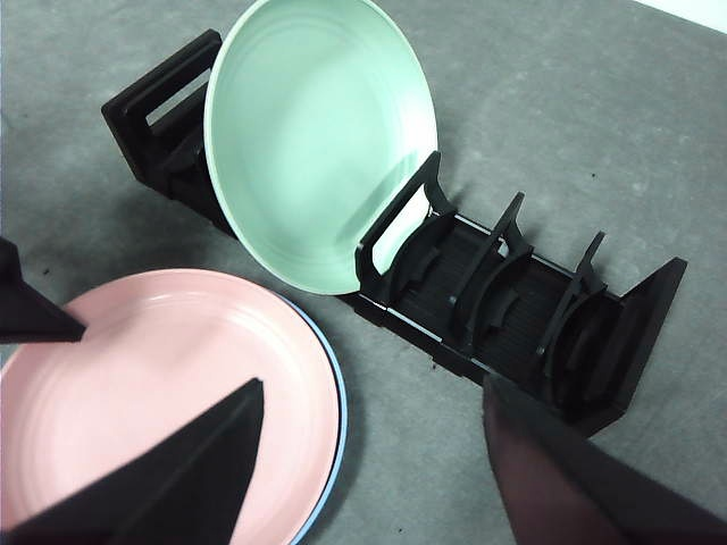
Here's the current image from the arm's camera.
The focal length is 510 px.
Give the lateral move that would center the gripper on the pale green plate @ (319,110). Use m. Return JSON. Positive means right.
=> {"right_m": -0.037}
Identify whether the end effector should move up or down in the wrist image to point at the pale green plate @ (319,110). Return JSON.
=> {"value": "up"}
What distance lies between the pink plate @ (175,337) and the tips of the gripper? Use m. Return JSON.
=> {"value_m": 0.277}
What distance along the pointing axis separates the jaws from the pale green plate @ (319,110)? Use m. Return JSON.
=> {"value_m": 0.273}
